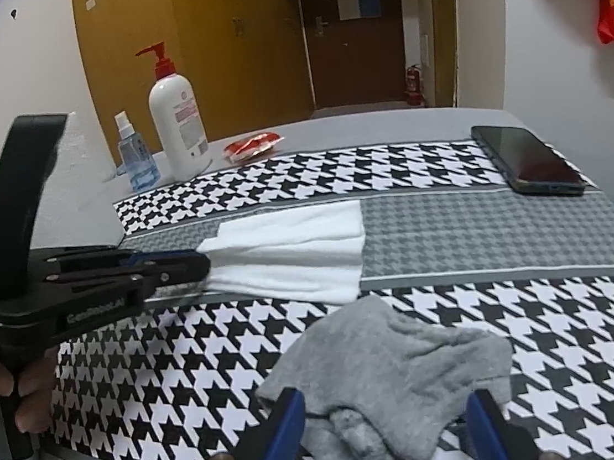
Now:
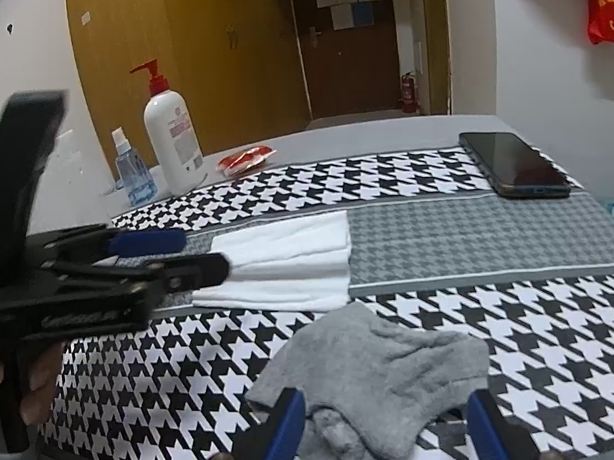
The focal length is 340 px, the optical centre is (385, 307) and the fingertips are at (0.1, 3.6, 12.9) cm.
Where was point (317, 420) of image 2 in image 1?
[336, 420]
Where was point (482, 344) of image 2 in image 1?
[505, 343]
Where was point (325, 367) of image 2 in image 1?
[344, 364]
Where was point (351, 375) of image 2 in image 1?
[372, 373]
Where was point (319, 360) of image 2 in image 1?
[336, 355]
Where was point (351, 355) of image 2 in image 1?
[370, 351]
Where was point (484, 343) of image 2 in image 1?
[506, 341]
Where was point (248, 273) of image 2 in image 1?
[256, 257]
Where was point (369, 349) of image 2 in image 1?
[388, 345]
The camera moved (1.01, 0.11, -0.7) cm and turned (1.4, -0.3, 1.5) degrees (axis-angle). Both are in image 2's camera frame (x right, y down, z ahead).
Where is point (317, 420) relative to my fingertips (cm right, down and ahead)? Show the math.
In image 1: (336, 420)
Lens distortion: too large to triangulate
Depth by eye ≈ 13.2 cm
Right of the camera ≈ -2.8 cm
Down from the camera ≈ 4.6 cm
Offset = (right, down, depth) − fingertips = (-2.8, 4.6, 13.2) − (0.1, 3.6, 12.9) = (-2.9, 1.0, 0.3) cm
Between the fingers? maybe
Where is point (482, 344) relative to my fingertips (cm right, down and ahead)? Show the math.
In image 1: (505, 343)
Lens distortion: too large to triangulate
Depth by eye ≈ 14.8 cm
Right of the camera ≈ 4.4 cm
Down from the camera ≈ 1.7 cm
Offset = (right, down, depth) − fingertips = (4.4, 1.7, 14.8) − (0.1, 3.6, 12.9) = (4.3, -1.9, 1.9) cm
Between the fingers? no
